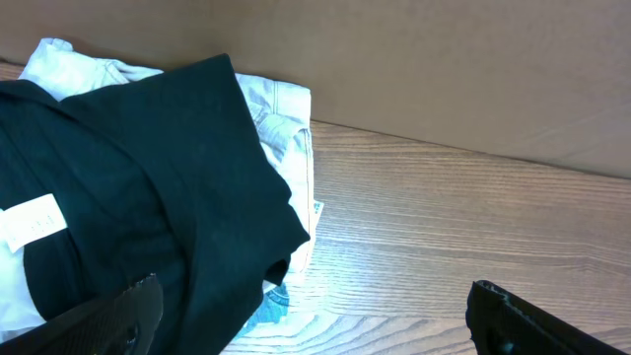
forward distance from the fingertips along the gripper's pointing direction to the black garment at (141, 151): 150 millimetres
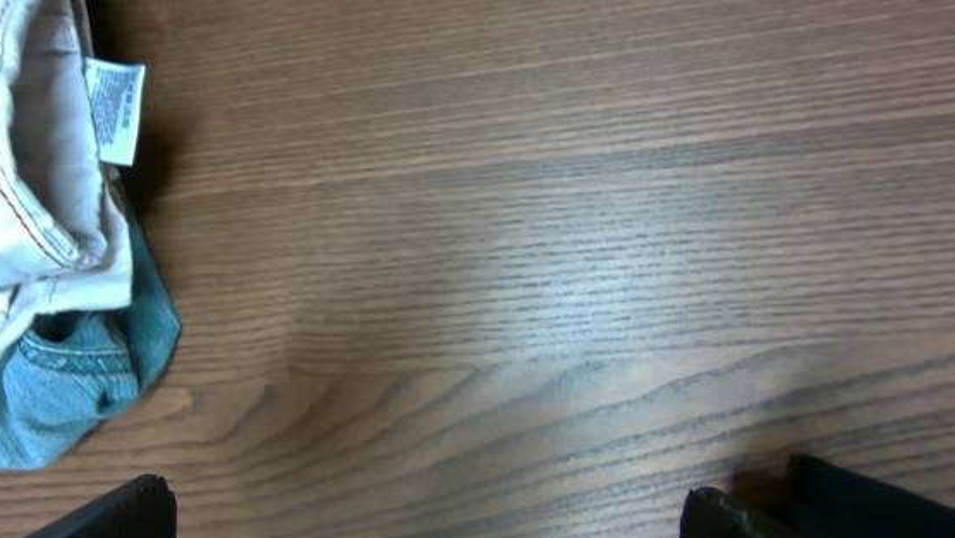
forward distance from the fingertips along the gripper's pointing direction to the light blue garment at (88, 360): 107 millimetres
